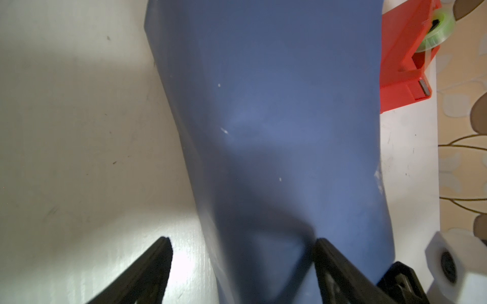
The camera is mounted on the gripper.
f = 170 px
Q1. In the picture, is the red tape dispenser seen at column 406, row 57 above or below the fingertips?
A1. above

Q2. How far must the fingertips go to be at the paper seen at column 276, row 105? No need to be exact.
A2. 74 mm

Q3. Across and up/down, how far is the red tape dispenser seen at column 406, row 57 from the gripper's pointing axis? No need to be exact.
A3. 219 mm to the right, then 92 mm up

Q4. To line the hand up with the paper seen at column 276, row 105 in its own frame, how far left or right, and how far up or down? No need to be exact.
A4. 16 mm to the right, then 71 mm up

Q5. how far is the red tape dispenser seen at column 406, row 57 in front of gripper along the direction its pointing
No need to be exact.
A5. 187 mm

